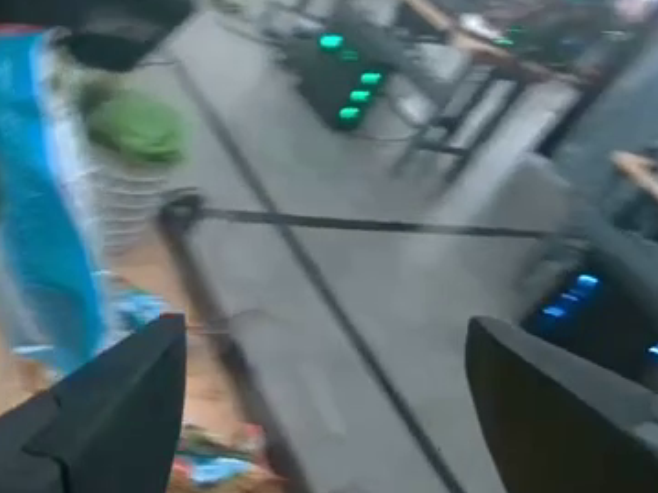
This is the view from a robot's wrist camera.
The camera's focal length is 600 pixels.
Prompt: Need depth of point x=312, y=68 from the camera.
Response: The distance from the camera to point x=312, y=68 is 393.5 cm.

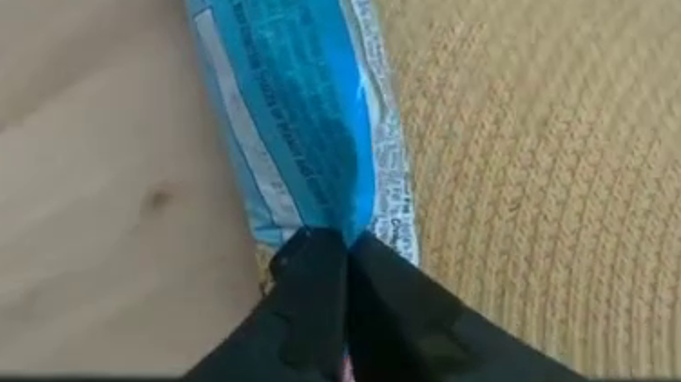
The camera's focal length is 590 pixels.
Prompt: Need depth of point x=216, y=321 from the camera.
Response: The distance from the camera to point x=216, y=321 is 11.7 cm.

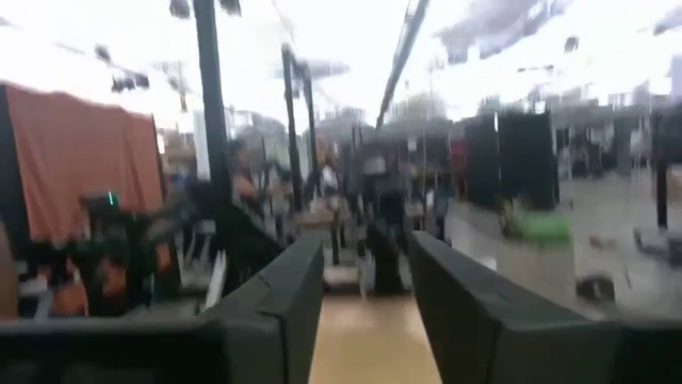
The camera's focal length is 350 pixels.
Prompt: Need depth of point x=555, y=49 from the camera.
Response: The distance from the camera to point x=555, y=49 is 382.9 cm.

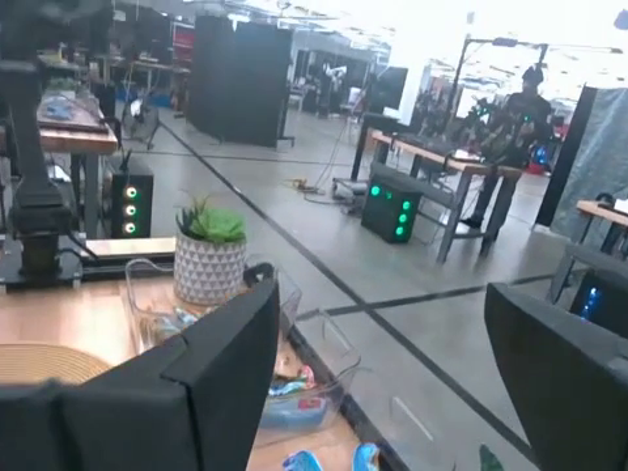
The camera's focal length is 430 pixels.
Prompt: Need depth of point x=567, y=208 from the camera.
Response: The distance from the camera to point x=567, y=208 is 522.4 cm.

